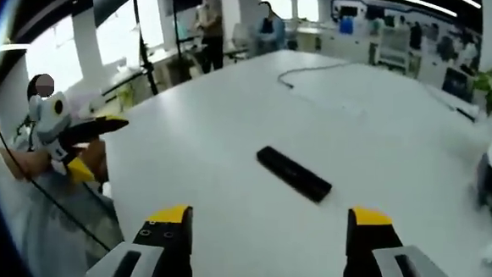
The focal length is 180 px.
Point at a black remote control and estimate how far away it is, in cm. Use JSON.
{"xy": [301, 179], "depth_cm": 26.9}
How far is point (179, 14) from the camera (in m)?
1.495
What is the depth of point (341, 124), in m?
0.401
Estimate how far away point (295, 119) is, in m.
0.436
